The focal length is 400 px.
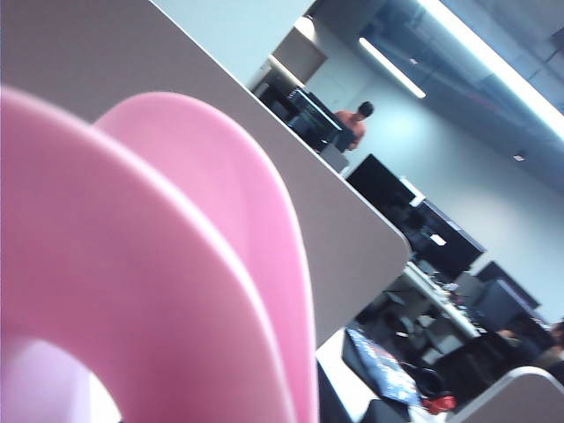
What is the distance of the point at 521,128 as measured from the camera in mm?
5045

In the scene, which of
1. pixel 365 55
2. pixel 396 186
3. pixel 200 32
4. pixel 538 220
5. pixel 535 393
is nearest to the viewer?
pixel 535 393

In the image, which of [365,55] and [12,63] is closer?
[12,63]

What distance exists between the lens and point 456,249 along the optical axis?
143.36 inches

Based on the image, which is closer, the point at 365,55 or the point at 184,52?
the point at 184,52

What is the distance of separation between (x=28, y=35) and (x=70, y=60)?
72 mm

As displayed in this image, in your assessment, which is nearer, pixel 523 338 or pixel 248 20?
pixel 248 20

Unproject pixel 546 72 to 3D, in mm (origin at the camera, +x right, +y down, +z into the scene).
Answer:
(2432, -1288, 3759)

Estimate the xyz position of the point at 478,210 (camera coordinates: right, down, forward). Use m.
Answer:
(2.404, 0.000, 5.045)

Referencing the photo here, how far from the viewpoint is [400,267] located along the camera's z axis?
0.515 m

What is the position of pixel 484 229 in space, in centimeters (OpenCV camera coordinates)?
(243.4, 24.0, 497.1)

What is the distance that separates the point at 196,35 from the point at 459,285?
3232 mm

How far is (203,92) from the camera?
0.519 meters

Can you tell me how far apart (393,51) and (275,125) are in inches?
234.64

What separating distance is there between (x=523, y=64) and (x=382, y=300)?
2.810m

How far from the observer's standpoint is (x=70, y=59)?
1.775 feet

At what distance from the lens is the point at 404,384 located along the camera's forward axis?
1.045 meters

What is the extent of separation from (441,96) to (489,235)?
1.983 metres

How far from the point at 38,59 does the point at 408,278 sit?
3.515 m

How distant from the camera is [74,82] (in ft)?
1.789

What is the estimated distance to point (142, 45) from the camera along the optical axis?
52.3 cm

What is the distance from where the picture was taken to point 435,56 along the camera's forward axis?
18.354 feet

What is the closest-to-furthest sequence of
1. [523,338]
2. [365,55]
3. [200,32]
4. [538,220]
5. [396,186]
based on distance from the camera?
[200,32], [523,338], [396,186], [538,220], [365,55]
